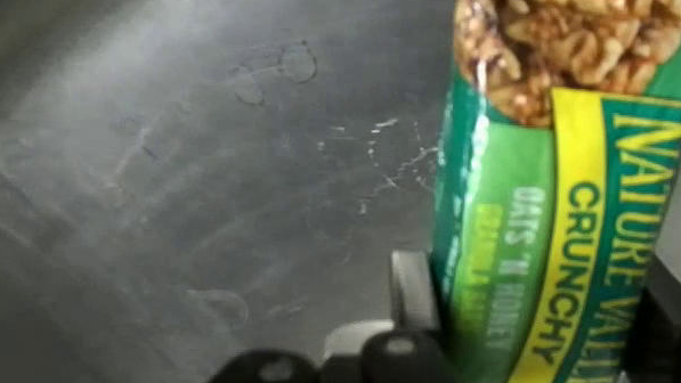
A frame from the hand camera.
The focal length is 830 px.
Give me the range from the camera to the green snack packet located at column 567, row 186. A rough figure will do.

130 millimeters

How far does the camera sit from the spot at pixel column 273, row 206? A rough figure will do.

361 millimeters

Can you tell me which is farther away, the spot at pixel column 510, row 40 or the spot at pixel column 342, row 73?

the spot at pixel column 342, row 73

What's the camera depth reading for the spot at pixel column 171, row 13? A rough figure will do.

325 millimeters

